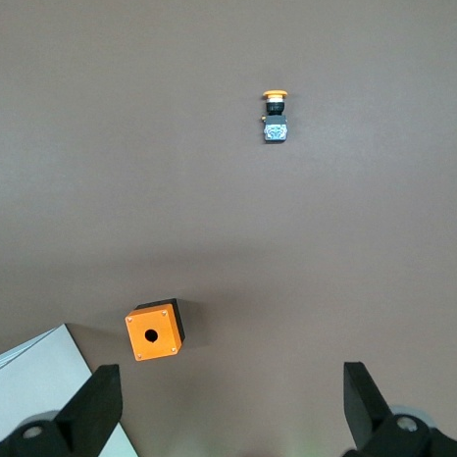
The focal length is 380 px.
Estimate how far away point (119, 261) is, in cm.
66.3
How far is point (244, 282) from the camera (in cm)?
66.1
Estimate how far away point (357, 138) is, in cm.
62.3
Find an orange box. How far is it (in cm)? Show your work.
Pixel: (153, 326)
Edges: (149, 303), (162, 356)
Span in the image = sqrt((162 - 149)**2 + (356 - 303)**2) = 55 px
Actual span ~ 9.0 cm
Depth = focal length * actual span / span in the image = 380 * 9.0 / 55 = 62.2 cm
